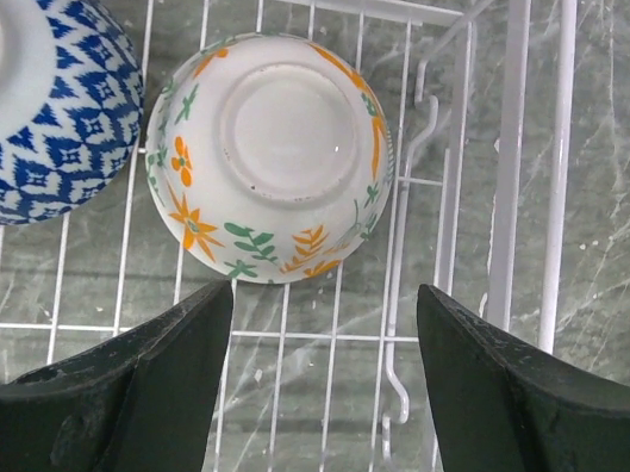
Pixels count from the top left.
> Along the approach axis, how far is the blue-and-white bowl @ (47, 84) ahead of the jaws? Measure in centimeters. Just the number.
6.3
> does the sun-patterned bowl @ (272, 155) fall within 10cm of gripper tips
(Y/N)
Y
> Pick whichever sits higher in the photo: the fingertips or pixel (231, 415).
the fingertips
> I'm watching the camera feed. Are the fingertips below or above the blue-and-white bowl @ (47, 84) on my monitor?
below
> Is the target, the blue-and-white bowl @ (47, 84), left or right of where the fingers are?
left
